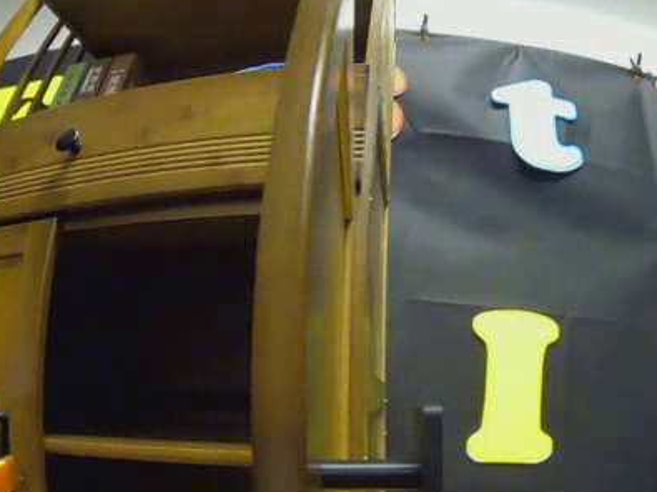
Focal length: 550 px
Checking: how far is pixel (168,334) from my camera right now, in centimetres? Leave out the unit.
81.7
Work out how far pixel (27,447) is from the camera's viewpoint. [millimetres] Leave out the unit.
400
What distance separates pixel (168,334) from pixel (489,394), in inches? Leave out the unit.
23.2
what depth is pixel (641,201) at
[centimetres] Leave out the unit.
103.3
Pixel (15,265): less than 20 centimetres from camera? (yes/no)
no
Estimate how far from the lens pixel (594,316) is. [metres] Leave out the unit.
0.951
